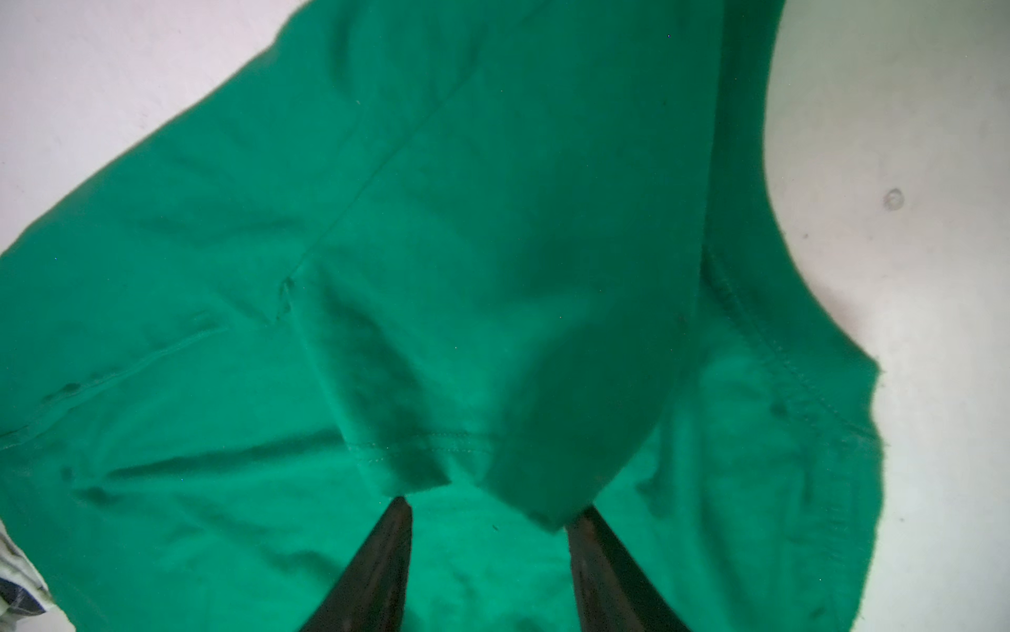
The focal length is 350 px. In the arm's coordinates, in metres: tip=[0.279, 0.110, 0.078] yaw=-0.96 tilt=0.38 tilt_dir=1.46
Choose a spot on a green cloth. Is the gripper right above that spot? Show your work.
Green cloth: pixel (436, 264)
Going straight down, the gripper lands at: (522, 408)
Gap right in the picture ≈ -0.034 m
Gap up in the picture ≈ 0.057 m
Picture right, in the arm's axes = (cos(yaw), sin(yaw)) = (cos(-0.96), sin(-0.96)) = (0.574, -0.819)
Picture up, in the arm's axes = (-sin(yaw), cos(yaw)) = (0.819, 0.574)
Move = gap right * picture right + gap up * picture up = -0.034 * (0.574, -0.819) + 0.057 * (0.819, 0.574) = (0.027, 0.061) m
Target = tip + move = (0.279, 0.110) + (0.027, 0.061) = (0.306, 0.171) m
Length of the move = sqrt(0.027^2 + 0.061^2) = 0.067 m
Lined up (within 0.02 m)? 0.067 >= 0.02, so no
